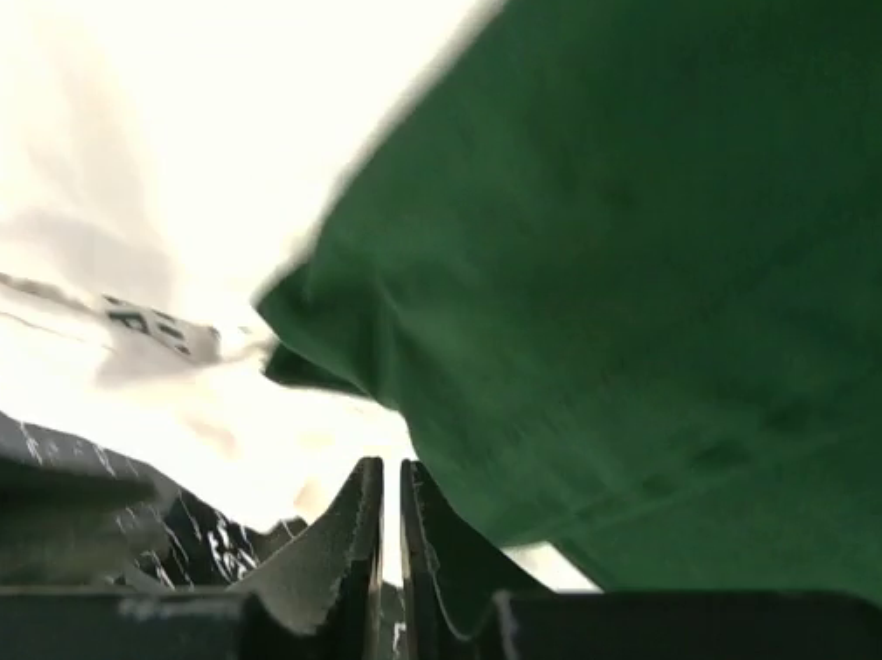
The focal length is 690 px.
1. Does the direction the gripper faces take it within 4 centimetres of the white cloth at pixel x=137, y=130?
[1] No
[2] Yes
1
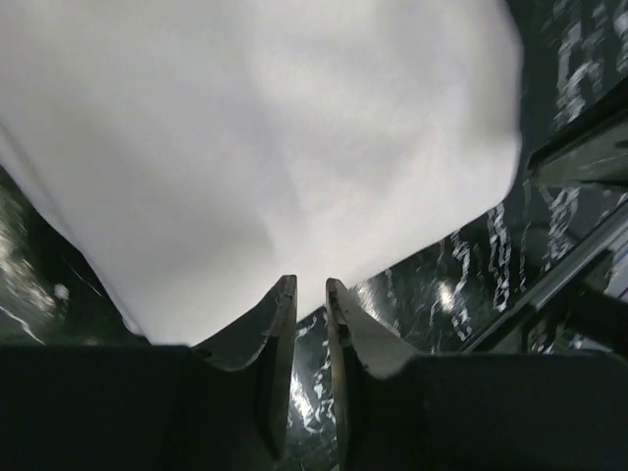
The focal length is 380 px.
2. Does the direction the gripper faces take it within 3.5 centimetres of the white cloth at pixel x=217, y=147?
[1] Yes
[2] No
2
